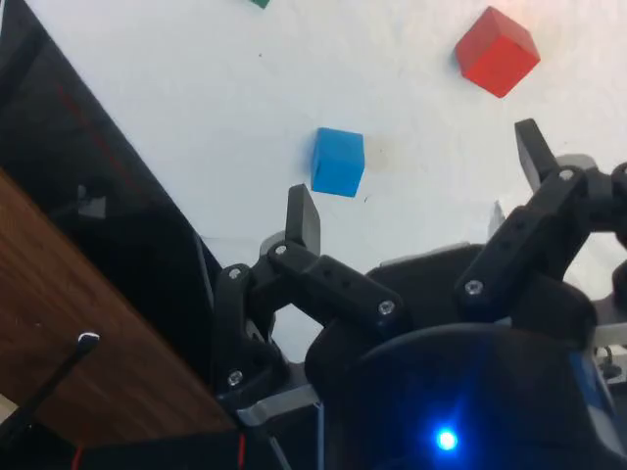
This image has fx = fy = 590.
Question: Please work out how wide the red block @ (497, 53) is.
(a) 0.067 m (b) 0.244 m (c) 0.466 m (d) 0.128 m
Answer: a

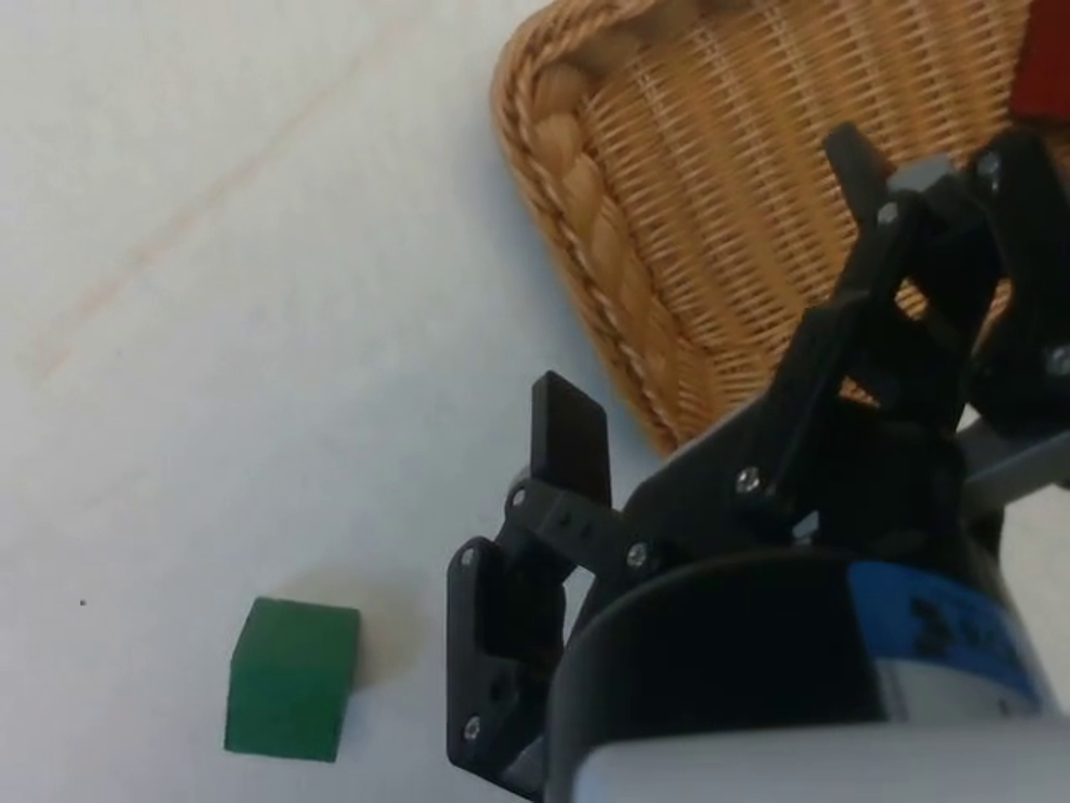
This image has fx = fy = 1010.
Question: Please work out how wide the green block @ (295, 653) is.
(a) 0.049 m (b) 0.025 m (c) 0.013 m
Answer: a

